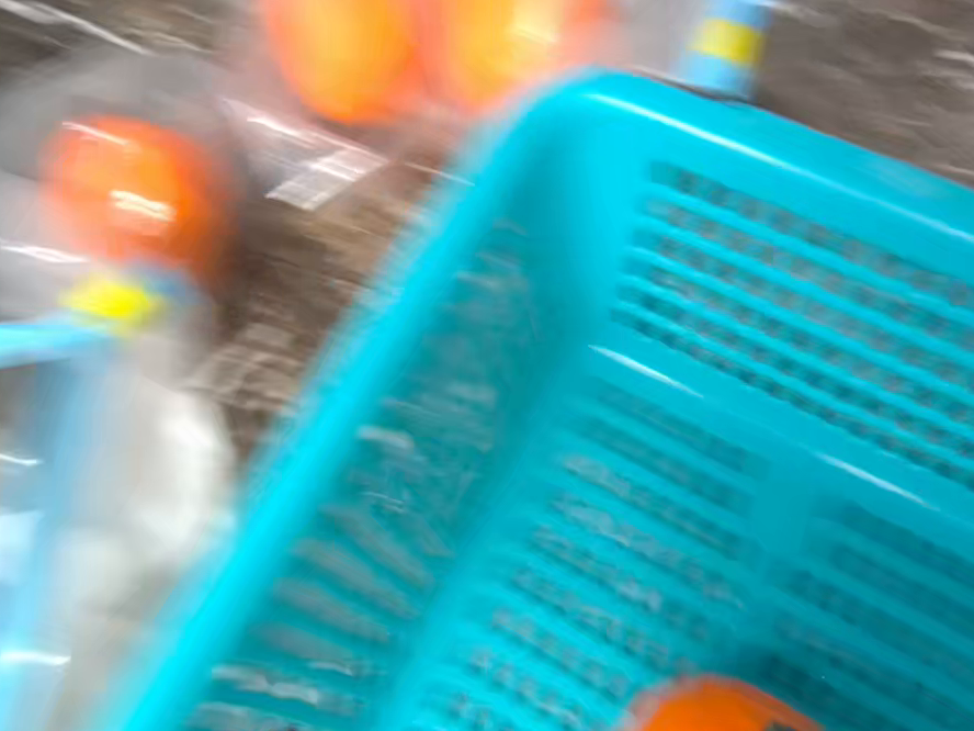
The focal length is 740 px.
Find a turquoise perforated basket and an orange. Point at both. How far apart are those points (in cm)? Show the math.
Turquoise perforated basket: at (743, 406), depth: about 28.9 cm
Orange: at (341, 32), depth: about 31.3 cm
Offset across the image: about 21.9 cm
Depth offset = 31.3 - 28.9 = 2.4 cm
Total distance = sqrt(offset across the image^2 + depth offset^2) = sqrt(21.9^2 + 2.4^2) = 22.0 cm
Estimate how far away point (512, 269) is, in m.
0.24
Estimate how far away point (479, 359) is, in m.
0.24
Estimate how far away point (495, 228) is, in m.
0.22
